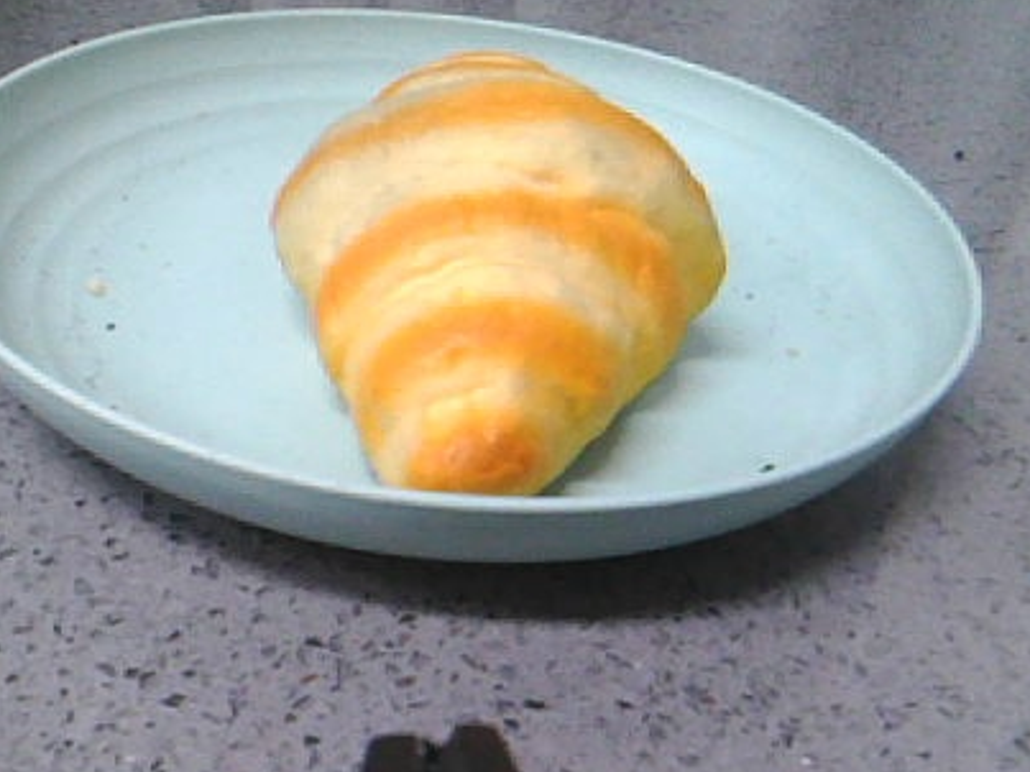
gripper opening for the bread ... 3 inches
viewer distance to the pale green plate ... 11 inches
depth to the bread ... 8 inches
